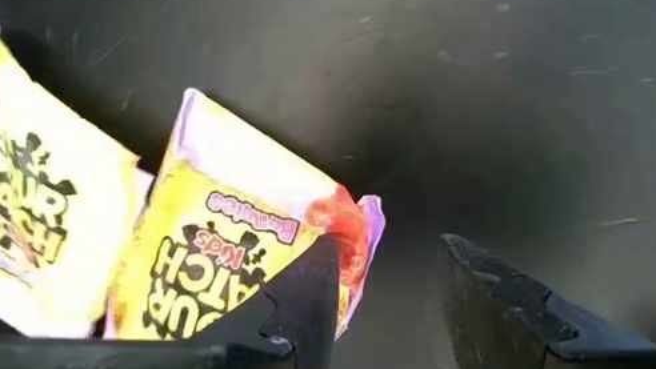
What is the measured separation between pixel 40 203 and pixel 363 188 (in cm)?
8.9

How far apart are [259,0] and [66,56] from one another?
0.06 m

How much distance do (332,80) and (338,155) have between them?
2.1 cm

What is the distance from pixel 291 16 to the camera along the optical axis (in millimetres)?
116

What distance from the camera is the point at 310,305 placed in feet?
0.23

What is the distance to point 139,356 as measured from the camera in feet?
0.12

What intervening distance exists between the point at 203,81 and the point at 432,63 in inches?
2.49

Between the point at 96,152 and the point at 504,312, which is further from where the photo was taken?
the point at 96,152

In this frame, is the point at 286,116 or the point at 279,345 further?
the point at 286,116

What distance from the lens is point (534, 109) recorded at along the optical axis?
114 mm

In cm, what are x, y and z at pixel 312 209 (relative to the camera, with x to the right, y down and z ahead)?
(-0.4, 0.6, 10.8)

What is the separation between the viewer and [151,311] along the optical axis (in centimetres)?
11.7

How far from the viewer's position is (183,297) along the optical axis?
0.376ft

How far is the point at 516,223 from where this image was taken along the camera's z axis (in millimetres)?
120

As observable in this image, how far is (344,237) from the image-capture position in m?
0.11

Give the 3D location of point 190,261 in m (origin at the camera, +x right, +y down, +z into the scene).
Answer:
(-0.036, 0.020, 0.114)

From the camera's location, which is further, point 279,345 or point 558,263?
point 558,263

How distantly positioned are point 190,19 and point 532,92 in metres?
0.10

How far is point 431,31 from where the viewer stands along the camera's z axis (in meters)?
0.11

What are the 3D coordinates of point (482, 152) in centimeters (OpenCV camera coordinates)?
(4.2, -0.9, 11.7)
